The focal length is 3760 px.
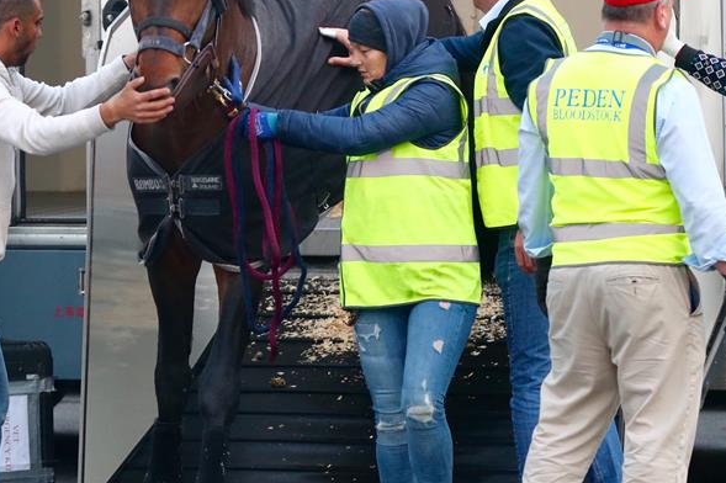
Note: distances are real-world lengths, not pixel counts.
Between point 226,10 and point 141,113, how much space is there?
115 centimetres

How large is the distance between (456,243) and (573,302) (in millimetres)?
1002

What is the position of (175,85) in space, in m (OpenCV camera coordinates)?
(-0.53, -0.44, 10.64)

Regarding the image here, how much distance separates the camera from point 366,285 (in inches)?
437

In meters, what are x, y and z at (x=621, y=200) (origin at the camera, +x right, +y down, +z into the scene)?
(0.69, -0.11, 10.06)

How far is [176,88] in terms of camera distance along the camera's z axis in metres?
10.7

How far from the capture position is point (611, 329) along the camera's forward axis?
10.1 metres

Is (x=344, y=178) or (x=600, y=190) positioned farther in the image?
(x=344, y=178)

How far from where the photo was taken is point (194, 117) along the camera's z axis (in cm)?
1154

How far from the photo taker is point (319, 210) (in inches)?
517

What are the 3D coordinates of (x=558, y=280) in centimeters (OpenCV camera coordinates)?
(53, 11, 1022)

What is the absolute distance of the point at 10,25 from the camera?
38.2ft

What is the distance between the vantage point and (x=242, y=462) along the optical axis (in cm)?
1312

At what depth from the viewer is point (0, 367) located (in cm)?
1191

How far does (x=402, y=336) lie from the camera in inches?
442

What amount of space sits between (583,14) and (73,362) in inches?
204

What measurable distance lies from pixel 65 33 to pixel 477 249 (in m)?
10.4

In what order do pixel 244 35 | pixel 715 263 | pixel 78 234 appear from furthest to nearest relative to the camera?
pixel 78 234 > pixel 244 35 > pixel 715 263

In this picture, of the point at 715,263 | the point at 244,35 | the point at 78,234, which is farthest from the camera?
the point at 78,234

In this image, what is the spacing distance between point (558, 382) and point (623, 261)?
485mm

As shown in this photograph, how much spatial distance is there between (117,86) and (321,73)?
39.1 inches

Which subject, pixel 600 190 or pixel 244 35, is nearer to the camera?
pixel 600 190

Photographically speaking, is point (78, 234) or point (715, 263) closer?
point (715, 263)
